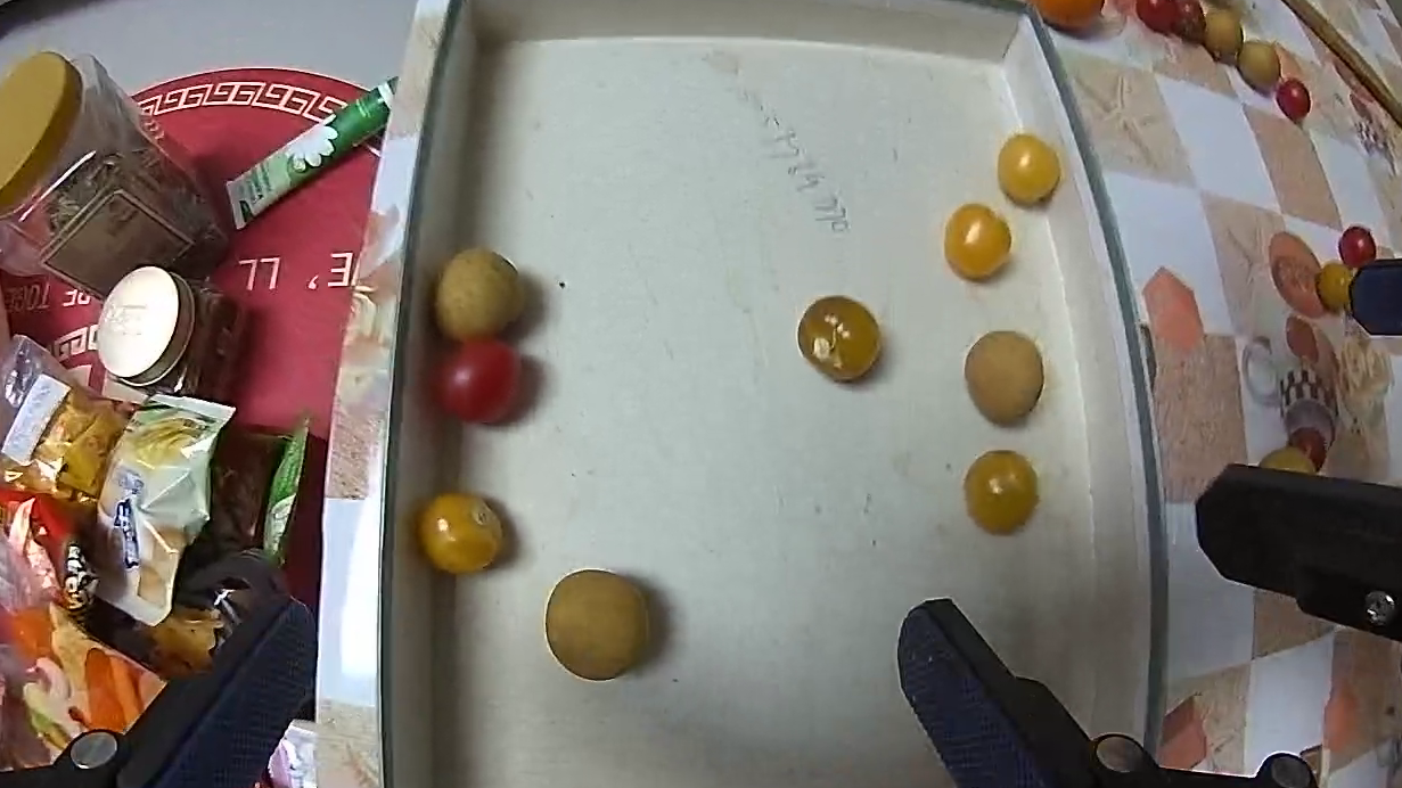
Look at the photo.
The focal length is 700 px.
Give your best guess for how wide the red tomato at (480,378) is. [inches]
0.9 in
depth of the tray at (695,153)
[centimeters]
21.8 cm
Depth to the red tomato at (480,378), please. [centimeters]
18.6 cm
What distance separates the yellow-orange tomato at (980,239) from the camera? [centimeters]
18.8 cm
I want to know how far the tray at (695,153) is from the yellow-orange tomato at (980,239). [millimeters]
95 mm
